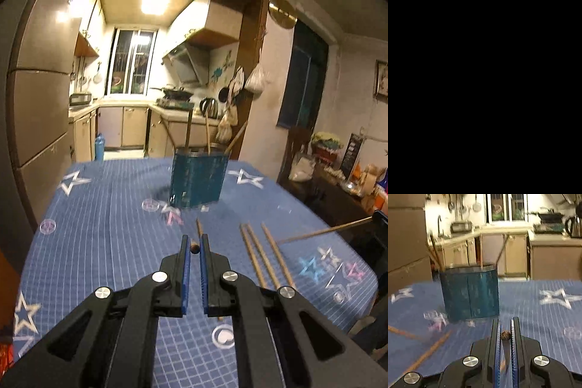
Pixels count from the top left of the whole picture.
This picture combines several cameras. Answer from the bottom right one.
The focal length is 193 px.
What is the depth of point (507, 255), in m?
3.106
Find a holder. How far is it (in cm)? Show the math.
Pixel: (470, 292)
Endpoints: (442, 295), (498, 290)
Apparent span = sqrt((498 - 442)^2 + (295 - 290)^2) = 56 px
True span: about 14.7 cm
Depth = focal length * true span / apparent span = 193 * 14.7 / 56 = 50.7 cm
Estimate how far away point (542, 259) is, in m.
1.621
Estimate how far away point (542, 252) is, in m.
1.605
